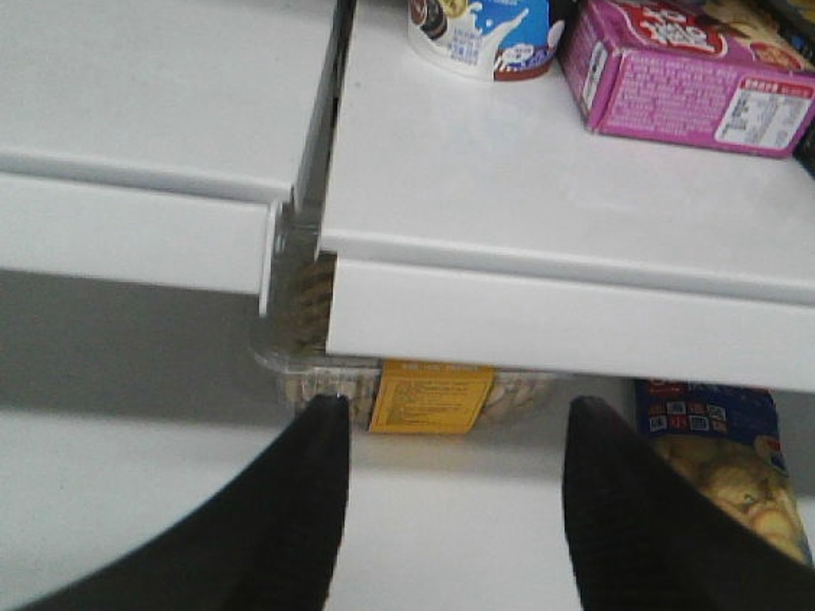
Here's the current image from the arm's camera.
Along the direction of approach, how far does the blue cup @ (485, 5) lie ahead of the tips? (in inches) 7.8 in.
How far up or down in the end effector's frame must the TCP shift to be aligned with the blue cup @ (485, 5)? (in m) Up by 0.068 m.
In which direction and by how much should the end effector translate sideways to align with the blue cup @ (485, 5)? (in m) Right by 0.010 m.
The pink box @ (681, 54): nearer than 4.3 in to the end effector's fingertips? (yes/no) No.
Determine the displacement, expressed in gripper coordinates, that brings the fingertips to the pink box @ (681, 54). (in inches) Right by 3.2 in; up by 2.0 in; forward by 6.8 in.
